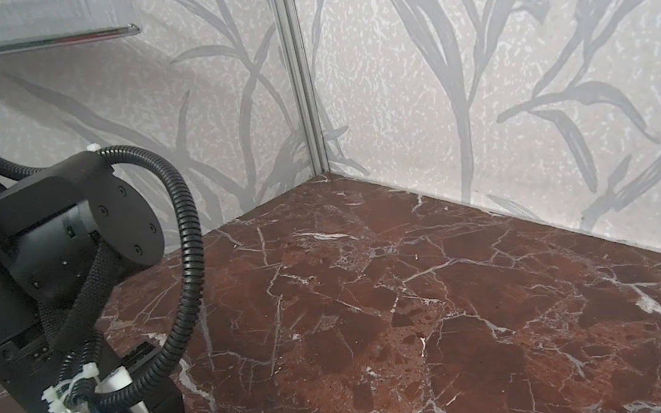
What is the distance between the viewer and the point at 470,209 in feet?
2.127

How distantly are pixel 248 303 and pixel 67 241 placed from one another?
34.3 centimetres

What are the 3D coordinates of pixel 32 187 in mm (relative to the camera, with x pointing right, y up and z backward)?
(-156, 7, -237)

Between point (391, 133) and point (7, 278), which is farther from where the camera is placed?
point (391, 133)

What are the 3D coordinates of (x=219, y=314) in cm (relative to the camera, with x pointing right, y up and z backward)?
(-14.7, -14.0, -55.9)

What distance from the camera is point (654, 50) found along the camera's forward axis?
441 millimetres

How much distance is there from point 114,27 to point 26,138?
8.26 inches

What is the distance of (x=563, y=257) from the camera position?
49.0cm

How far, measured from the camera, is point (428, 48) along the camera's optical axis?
67.0cm

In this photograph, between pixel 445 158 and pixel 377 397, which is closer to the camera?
pixel 377 397

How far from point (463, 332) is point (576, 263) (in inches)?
7.18

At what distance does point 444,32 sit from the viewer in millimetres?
639

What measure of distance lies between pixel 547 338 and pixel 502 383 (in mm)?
75

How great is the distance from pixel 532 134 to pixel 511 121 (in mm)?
37

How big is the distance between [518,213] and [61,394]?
61.8cm

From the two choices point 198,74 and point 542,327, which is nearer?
point 542,327

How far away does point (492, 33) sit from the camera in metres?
0.580

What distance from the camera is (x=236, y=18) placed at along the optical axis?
2.735 ft

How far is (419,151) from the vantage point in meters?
0.758

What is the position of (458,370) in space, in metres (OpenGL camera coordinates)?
(0.129, -0.154, -0.381)

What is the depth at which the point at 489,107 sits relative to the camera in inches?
24.48

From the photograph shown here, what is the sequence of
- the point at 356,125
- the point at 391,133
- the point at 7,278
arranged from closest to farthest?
the point at 7,278 < the point at 391,133 < the point at 356,125

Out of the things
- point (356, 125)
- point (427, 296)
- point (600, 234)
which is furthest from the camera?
point (356, 125)
